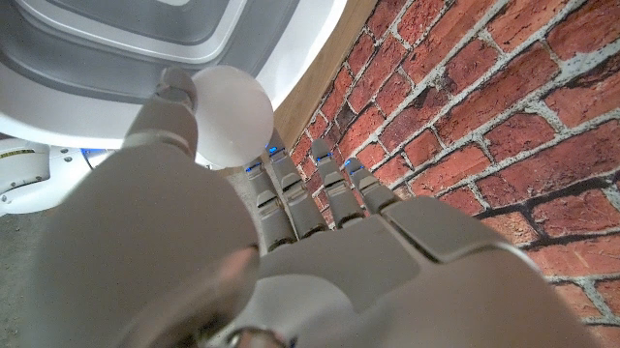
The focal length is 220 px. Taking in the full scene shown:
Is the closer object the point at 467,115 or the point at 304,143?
the point at 467,115

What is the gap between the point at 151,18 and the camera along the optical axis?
24.2 centimetres

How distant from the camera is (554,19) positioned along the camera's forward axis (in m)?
0.30

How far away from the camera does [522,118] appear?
0.35 metres

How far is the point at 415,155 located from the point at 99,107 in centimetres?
55.9

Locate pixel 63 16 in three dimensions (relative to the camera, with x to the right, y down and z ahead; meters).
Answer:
(-0.211, -0.131, 0.189)

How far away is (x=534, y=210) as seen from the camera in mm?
367

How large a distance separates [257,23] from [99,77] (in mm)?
161

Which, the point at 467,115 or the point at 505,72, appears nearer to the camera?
the point at 505,72

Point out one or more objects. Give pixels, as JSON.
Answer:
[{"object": "light bulb", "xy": [231, 116]}]

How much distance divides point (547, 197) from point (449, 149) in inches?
6.41

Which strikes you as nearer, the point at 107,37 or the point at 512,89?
the point at 107,37

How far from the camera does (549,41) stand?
30.6 centimetres

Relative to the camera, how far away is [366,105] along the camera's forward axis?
58.2cm

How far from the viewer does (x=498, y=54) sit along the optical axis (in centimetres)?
35.2

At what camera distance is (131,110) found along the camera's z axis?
0.653 feet

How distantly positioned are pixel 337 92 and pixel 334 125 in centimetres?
9.2

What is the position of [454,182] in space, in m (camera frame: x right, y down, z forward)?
(0.321, 0.004, 0.463)
